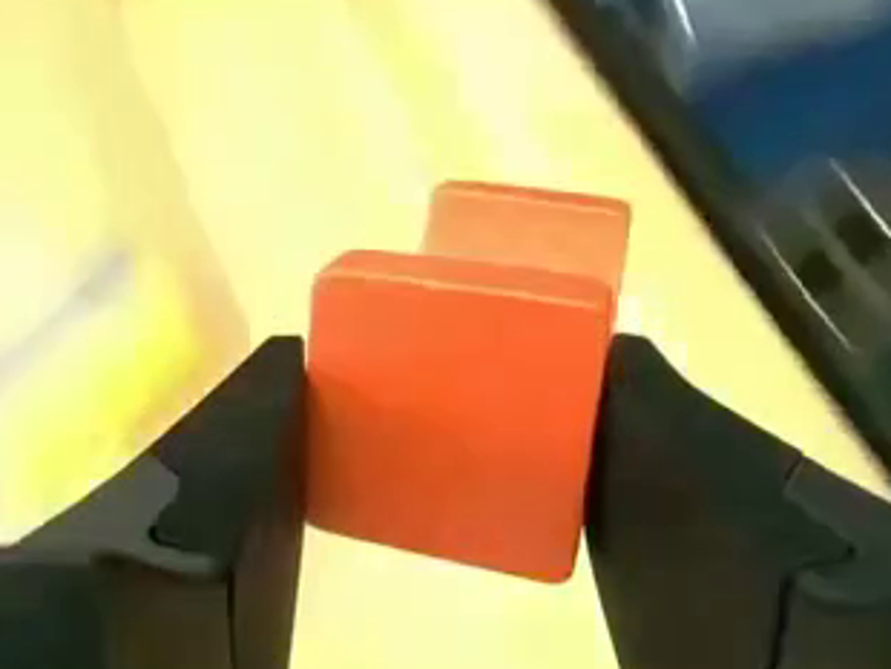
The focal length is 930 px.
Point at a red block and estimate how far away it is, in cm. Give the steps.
Location: (461, 412)
Opposite edges: (428, 554), (469, 261)
Size in the image = √((469 - 428)² + (554 - 261)²) = 296 px
Real size ≈ 3.1 cm
Depth = focal length × real size / size in the image = 930 × 3.1 / 296 = 9.7 cm
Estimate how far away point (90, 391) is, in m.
0.269
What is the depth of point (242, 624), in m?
0.066
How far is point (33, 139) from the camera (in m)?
0.345
